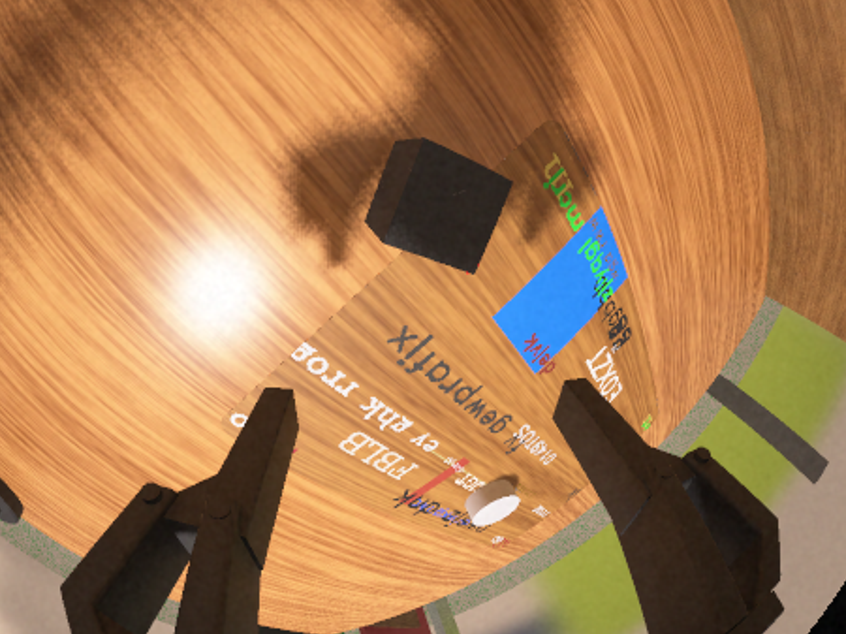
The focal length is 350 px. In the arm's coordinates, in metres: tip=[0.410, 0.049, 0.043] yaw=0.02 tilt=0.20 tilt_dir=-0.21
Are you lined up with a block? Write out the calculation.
Block: pixel (437, 204)
Going straight down, the gripper lands at: (380, 303)
Gap right in the image ~ 0.011 m
Gap up in the image ~ 0.051 m
Image right, in the arm's axes = (cos(yaw), sin(yaw)) = (cos(0.02), sin(0.02)) = (1.000, 0.020)
Image up, in the arm's axes = (-sin(yaw), cos(yaw)) = (-0.020, 1.000)
Move = gap right * image right + gap up * image up = 0.011 * (1.000, 0.020) + 0.051 * (-0.020, 1.000) = (0.010, 0.051) m
Goal = tip + move = (0.410, 0.049) + (0.010, 0.051) = (0.420, 0.100) m
Length of the move = sqrt(0.010**2 + 0.051**2) = 0.052 m
Lined up (within 0.02 m)? 0.052 >= 0.02, so no
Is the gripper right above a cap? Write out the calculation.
Cap: pixel (491, 503)
Going straight down, the gripper lands at: (380, 303)
Gap right in the image ~ 0.087 m
Gap up in the image ~ -0.173 m
Image right, in the arm's axes = (cos(yaw), sin(yaw)) = (cos(0.02), sin(0.02)) = (1.000, 0.020)
Image up, in the arm's axes = (-sin(yaw), cos(yaw)) = (-0.020, 1.000)
Move = gap right * image right + gap up * image up = 0.087 * (1.000, 0.020) + (-0.173) * (-0.020, 1.000) = (0.090, -0.171) m
Goal = tip + move = (0.410, 0.049) + (0.090, -0.171) = (0.500, -0.122) m
Length of the move = sqrt(0.090**2 + (-0.171)**2) = 0.193 m
Lined up (within 0.02 m)? 0.193 >= 0.02, so no
